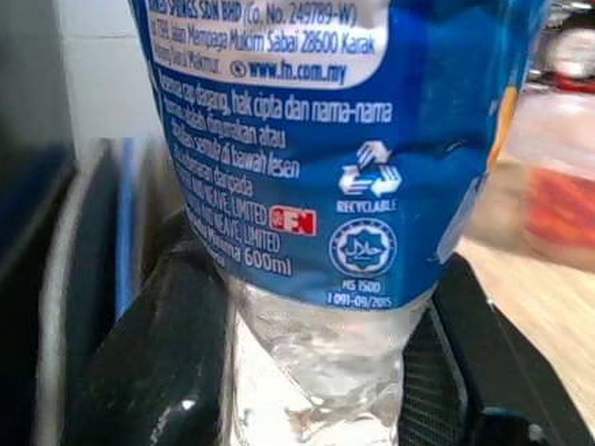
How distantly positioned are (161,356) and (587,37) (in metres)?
0.662

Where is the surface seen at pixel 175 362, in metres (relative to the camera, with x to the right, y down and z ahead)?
(-0.013, 0.015, 0.061)

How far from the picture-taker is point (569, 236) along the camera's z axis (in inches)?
10.39

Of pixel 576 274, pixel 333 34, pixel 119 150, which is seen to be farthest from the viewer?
pixel 119 150

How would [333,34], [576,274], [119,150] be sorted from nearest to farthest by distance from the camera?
[333,34] → [576,274] → [119,150]

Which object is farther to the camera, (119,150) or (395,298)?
(119,150)

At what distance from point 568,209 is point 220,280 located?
233 mm

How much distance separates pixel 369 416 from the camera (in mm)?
84

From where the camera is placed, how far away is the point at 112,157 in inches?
22.32

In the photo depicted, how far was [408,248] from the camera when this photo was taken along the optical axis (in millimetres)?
63

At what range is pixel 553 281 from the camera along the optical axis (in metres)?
0.252

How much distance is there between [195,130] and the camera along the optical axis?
0.062 metres

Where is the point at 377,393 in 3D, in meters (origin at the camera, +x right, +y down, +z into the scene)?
(0.011, 0.024, 0.080)

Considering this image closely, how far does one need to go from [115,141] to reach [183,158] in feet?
1.942

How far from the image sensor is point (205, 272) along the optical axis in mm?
71

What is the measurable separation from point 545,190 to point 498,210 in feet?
0.089

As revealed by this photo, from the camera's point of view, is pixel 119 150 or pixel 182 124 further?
pixel 119 150

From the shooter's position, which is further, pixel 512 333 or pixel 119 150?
pixel 119 150

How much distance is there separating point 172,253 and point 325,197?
28mm

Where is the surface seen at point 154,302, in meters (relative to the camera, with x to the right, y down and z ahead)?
(-0.018, 0.010, 0.067)

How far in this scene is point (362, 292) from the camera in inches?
2.61

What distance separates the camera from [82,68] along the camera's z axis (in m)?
0.602
